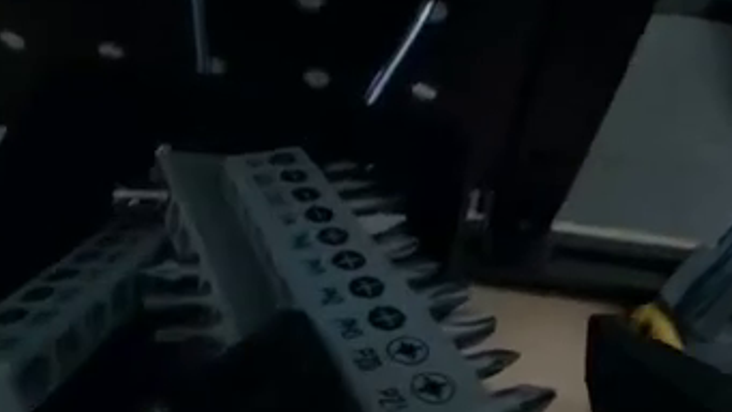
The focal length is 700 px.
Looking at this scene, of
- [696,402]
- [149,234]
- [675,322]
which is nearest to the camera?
[696,402]

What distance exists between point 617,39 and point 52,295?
142 mm

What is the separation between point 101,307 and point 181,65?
3.98 inches

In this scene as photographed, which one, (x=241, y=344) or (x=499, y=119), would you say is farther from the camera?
(x=499, y=119)

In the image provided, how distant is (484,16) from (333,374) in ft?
0.354

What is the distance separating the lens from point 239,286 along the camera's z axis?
4.92 inches

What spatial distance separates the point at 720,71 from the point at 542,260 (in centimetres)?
117.7

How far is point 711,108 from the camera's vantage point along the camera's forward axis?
3.973 ft

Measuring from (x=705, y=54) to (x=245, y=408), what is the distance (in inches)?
54.61

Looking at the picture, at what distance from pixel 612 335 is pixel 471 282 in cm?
17.5

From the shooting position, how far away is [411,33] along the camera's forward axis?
18.2cm

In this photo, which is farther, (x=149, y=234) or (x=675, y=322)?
(x=675, y=322)

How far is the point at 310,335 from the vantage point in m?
0.102

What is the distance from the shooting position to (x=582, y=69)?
18.5 centimetres

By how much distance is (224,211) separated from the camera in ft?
0.459

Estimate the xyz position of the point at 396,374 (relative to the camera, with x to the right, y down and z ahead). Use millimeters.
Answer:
(4, 24, 100)

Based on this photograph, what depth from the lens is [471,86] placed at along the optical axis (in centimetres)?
19.7

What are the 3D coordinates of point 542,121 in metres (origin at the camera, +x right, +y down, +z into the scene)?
(0.052, -0.025, 0.205)

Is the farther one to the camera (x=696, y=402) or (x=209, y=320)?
(x=209, y=320)

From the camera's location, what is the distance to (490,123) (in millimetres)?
210

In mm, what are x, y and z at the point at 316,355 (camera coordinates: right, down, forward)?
(-7, 22, 104)

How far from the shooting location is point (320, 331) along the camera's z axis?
4.21 inches

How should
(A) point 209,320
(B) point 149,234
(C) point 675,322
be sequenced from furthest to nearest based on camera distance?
(C) point 675,322
(B) point 149,234
(A) point 209,320
